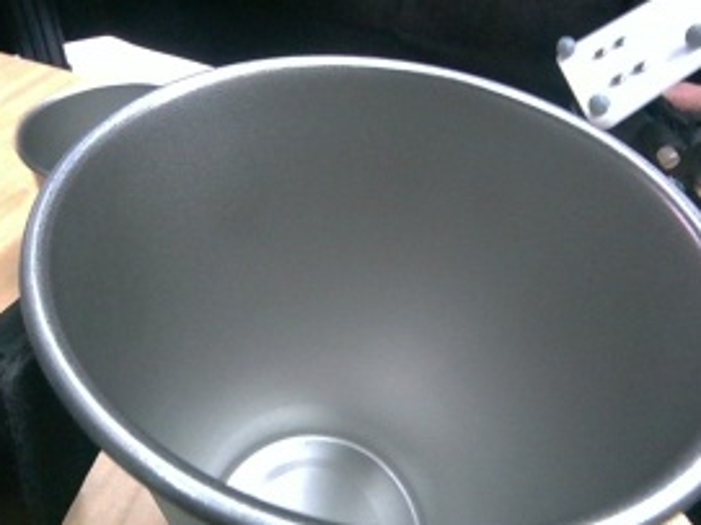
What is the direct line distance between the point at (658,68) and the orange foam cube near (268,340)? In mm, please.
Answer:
I don't see an orange foam cube.
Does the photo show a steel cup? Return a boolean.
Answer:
true
